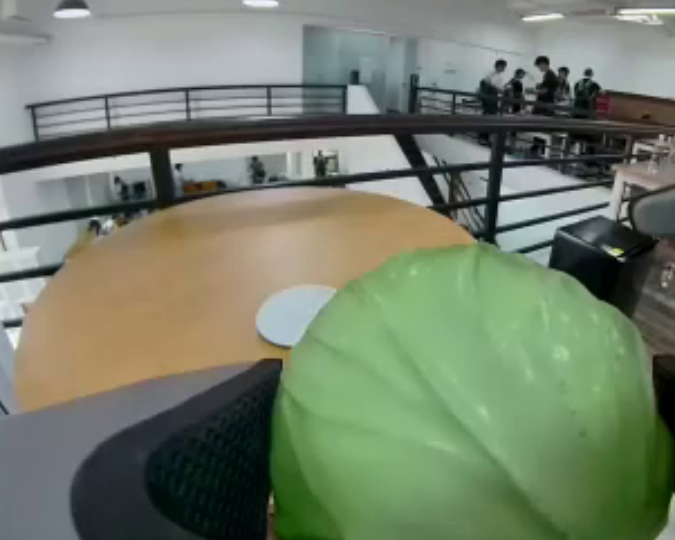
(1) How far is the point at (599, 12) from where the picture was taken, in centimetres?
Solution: 372.8
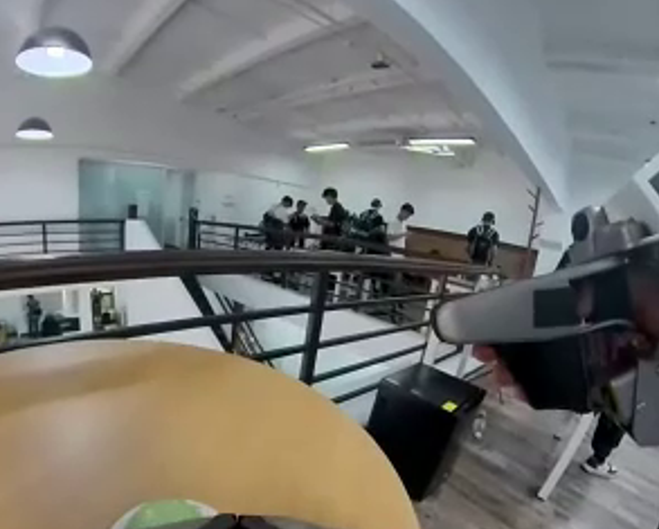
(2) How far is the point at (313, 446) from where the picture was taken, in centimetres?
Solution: 52.7
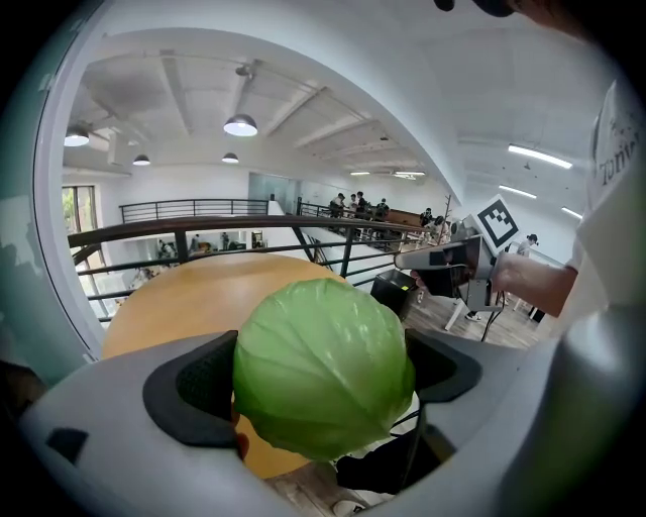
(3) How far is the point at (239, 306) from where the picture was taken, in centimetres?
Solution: 48.5
